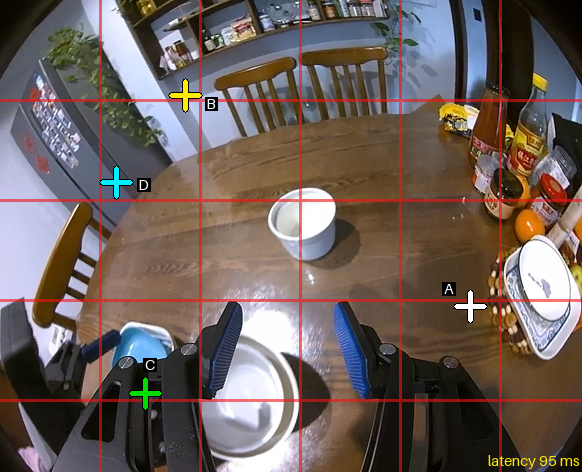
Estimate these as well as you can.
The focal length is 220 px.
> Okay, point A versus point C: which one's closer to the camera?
point C
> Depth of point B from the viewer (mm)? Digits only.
1086
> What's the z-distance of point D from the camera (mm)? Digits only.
948
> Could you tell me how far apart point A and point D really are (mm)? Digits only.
1482
